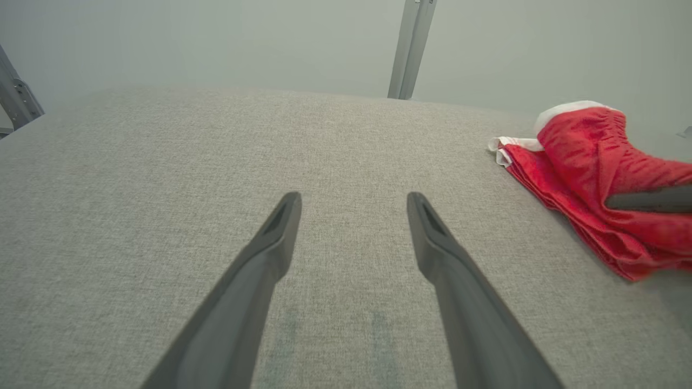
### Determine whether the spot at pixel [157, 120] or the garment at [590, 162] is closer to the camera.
garment at [590, 162]

